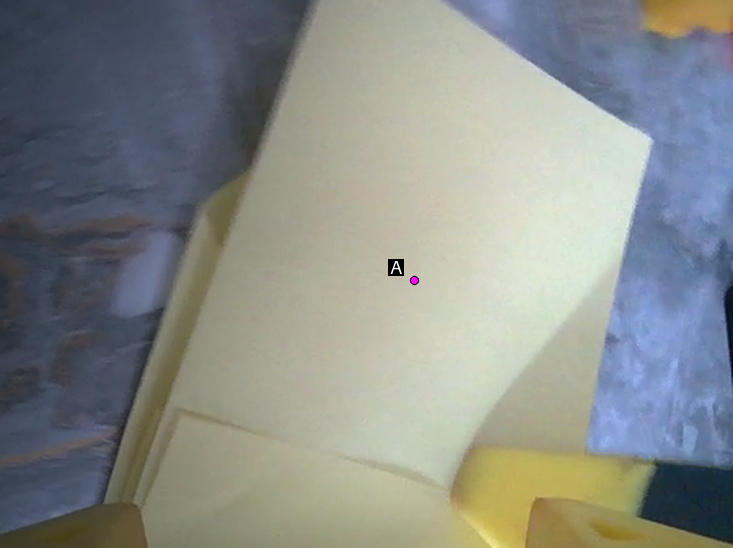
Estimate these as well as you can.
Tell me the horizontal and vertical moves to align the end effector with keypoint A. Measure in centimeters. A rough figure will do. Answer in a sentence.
In the wrist camera view, aligning the jaws with keypoint A takes a move of 2 centimetres right and 1 centimetre up.
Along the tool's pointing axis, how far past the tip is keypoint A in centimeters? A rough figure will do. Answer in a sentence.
In the pointing direction, the distance still to close between the jaws and keypoint A is 7 centimetres.
